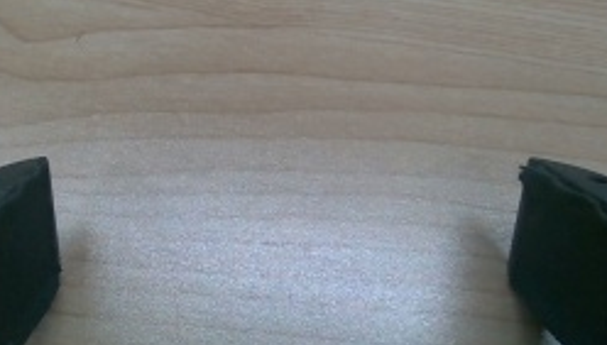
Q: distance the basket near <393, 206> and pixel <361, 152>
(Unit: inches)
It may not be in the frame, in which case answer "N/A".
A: N/A
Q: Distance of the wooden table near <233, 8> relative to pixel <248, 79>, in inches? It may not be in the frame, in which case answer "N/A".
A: 0.8
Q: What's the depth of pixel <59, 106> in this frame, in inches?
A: 4.4
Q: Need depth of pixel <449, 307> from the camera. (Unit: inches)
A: 4.1
